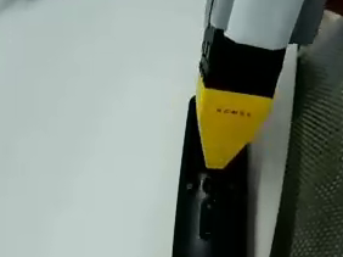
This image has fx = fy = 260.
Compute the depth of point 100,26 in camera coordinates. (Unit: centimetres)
27.5 cm, roughly.
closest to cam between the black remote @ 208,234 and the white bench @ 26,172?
the black remote
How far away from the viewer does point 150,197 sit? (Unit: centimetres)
That's 14.9 cm.
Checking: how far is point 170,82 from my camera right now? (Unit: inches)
The depth is 7.9 in.
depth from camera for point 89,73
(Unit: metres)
0.226 m from the camera.
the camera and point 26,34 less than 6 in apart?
No
